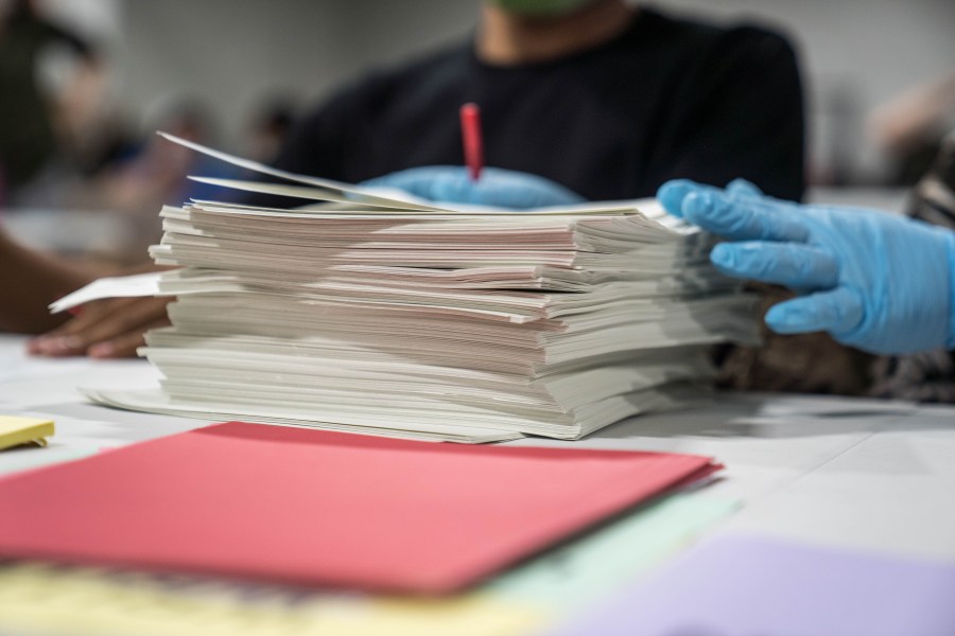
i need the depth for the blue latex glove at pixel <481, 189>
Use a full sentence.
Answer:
Relative to the camera, the blue latex glove at pixel <481, 189> sits at a depth of 101 cm.
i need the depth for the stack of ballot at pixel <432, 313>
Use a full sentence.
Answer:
Relative to the camera, the stack of ballot at pixel <432, 313> sits at a depth of 76 cm.
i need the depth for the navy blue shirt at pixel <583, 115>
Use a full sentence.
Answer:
Relative to the camera, the navy blue shirt at pixel <583, 115> sits at a depth of 123 cm.
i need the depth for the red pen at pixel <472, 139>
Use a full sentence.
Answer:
Relative to the camera, the red pen at pixel <472, 139> sits at a depth of 93 cm.
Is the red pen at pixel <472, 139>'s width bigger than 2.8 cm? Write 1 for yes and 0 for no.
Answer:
0
